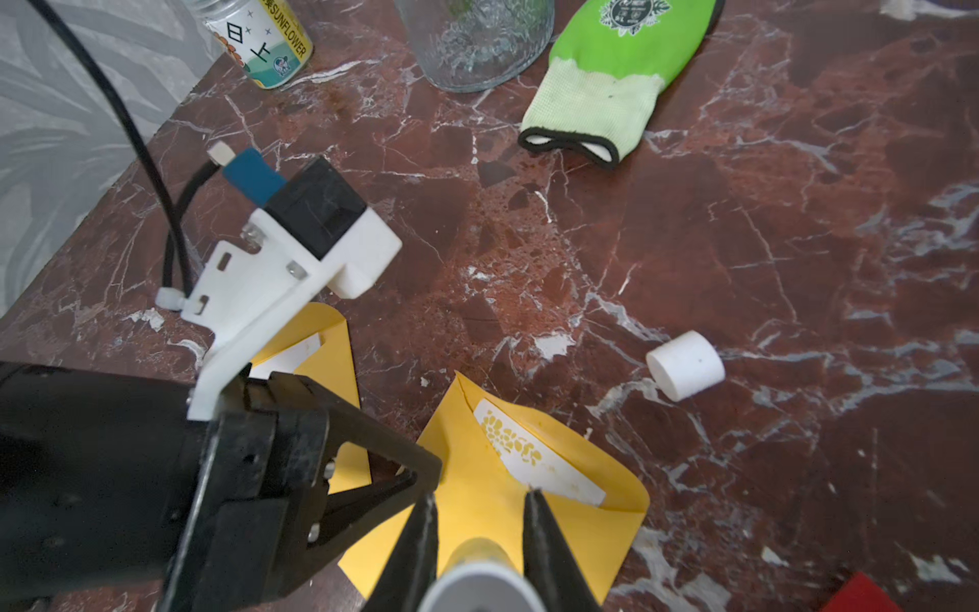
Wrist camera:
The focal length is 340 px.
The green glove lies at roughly 247 millimeters from the camera.
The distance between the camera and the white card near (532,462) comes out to 171 millimeters.
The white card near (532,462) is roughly 21 millimeters across.
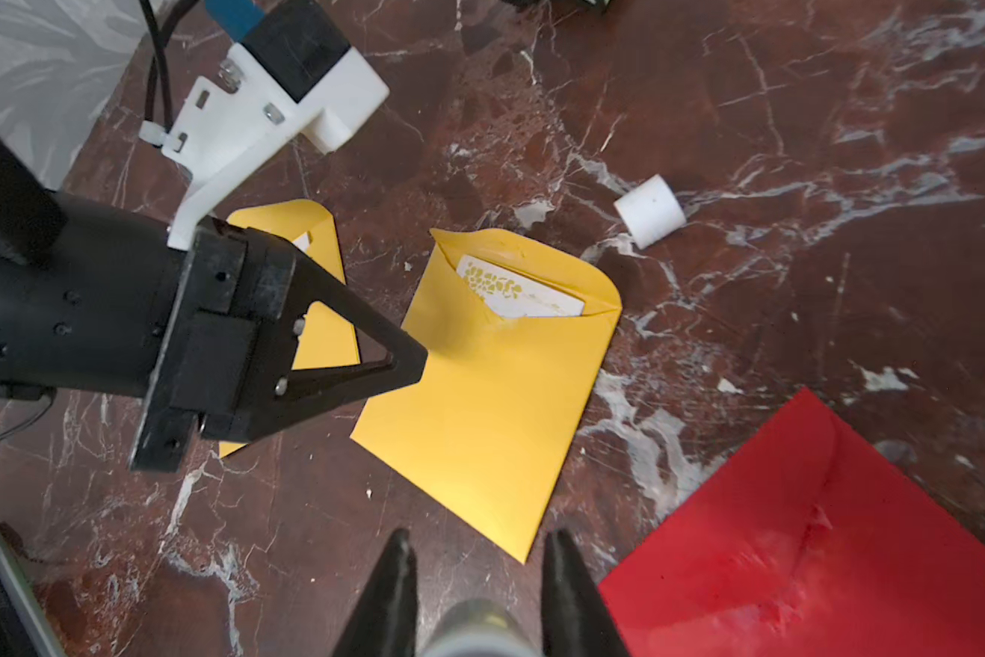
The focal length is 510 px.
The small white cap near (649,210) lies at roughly 215 millimeters from the camera.
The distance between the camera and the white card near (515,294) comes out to 251 millimeters.
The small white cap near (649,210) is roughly 23 millimeters across.
